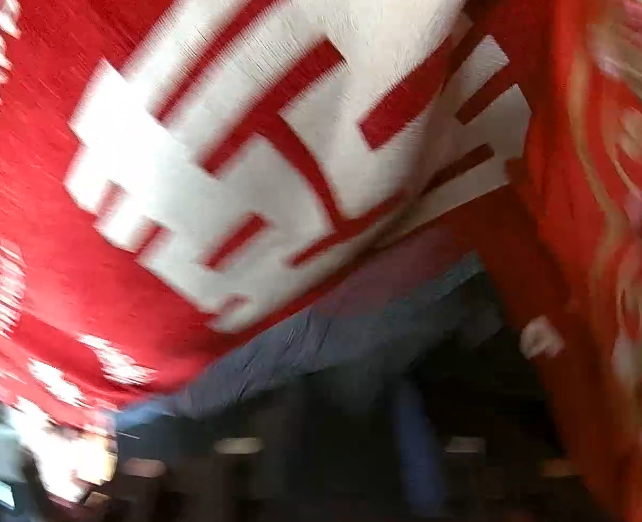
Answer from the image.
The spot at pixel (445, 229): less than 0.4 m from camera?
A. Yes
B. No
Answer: A
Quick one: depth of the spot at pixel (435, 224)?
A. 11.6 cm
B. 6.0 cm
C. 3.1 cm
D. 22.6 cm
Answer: D
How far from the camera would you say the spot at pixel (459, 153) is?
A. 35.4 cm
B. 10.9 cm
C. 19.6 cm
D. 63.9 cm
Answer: C
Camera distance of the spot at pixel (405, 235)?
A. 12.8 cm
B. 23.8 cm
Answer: B
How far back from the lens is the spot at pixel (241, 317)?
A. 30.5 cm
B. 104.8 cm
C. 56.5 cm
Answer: A
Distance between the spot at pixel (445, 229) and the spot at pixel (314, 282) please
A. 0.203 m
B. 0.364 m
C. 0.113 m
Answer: C
